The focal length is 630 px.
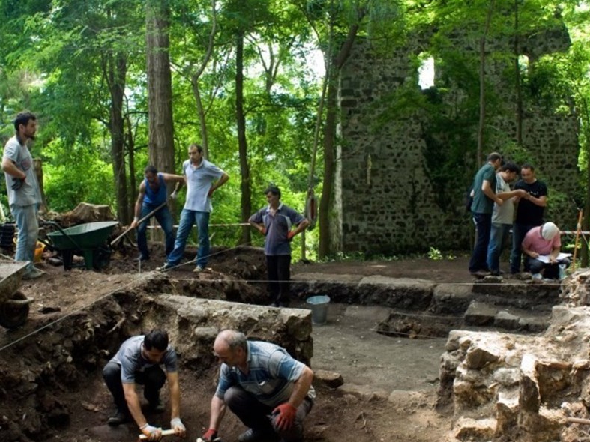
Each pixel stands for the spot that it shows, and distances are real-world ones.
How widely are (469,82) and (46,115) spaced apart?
10.7 m

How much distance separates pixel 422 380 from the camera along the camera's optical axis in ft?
21.3

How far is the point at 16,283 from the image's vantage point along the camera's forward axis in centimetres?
490

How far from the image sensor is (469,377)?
4823 millimetres

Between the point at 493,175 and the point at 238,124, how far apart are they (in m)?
8.97

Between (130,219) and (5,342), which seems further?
(130,219)

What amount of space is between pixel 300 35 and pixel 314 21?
0.62m

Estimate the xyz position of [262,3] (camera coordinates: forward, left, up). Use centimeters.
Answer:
(1268, 65, 439)

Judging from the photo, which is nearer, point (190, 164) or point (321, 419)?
point (321, 419)

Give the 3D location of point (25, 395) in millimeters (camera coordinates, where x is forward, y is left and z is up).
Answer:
(4844, 2118, -1368)

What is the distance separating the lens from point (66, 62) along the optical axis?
49.7 feet

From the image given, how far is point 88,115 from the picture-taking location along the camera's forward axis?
54.0ft

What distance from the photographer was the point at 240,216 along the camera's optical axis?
2141 centimetres

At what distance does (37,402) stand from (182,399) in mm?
1237

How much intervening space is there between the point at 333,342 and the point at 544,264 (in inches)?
120

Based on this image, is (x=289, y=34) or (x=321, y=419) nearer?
(x=321, y=419)

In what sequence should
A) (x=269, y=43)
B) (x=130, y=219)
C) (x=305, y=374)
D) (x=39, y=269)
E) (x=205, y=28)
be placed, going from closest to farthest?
1. (x=305, y=374)
2. (x=39, y=269)
3. (x=205, y=28)
4. (x=269, y=43)
5. (x=130, y=219)

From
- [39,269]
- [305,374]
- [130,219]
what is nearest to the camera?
[305,374]

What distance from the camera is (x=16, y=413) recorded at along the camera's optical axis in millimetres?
4698

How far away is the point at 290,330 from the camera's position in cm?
576

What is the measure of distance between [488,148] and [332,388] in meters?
11.9

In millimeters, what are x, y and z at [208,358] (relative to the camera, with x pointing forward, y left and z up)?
(5879, 813, -1298)

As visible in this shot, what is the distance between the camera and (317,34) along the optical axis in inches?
556
